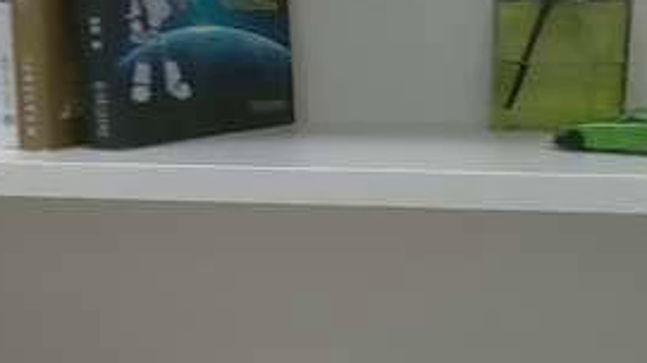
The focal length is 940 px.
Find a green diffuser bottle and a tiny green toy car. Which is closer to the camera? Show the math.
Green diffuser bottle: pixel (559, 39), depth ≈ 61.6 cm
Tiny green toy car: pixel (645, 130), depth ≈ 49.4 cm
Compare the depths: 49.4 < 61.6
Closer to the camera: tiny green toy car
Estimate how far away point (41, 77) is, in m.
0.500
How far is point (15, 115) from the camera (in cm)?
51.2
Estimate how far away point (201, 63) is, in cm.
57.2
